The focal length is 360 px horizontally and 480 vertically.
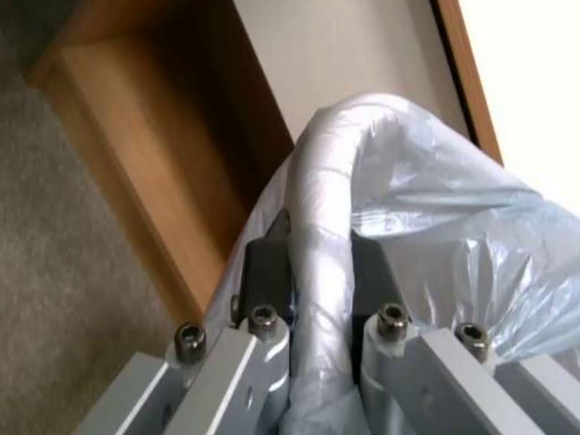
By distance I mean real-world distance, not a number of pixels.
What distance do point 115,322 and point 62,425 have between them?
10.4 centimetres

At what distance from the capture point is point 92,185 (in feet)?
1.500

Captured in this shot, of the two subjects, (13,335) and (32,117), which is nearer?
(13,335)

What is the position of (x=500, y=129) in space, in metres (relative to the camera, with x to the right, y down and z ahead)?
(0.180, -0.056, 0.316)

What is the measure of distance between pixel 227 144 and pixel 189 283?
9.11 inches

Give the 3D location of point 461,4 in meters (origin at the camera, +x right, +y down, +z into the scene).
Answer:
(0.131, -0.123, 0.282)

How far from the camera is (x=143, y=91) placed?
1.621 ft

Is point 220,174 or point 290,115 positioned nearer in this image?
point 290,115

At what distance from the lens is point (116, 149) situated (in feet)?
1.415

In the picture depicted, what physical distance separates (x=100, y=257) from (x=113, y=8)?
0.739 ft

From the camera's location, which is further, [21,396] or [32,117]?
[32,117]

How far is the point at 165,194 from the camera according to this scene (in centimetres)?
48.1

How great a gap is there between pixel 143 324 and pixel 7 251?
0.172m

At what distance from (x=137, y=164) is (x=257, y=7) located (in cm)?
23.0

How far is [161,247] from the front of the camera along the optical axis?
460mm

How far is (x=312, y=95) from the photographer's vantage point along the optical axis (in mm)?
337

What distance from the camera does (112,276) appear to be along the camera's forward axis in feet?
1.479

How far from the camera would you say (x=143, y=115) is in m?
0.483

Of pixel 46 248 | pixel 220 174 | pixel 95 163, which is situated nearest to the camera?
pixel 46 248

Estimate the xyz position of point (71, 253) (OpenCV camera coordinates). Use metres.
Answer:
(-0.260, 0.032, 0.412)

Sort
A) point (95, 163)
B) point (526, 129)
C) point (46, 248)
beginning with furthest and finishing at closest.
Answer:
point (95, 163), point (46, 248), point (526, 129)

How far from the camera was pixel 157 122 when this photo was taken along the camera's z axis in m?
0.505

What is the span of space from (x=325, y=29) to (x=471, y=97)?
0.415 feet
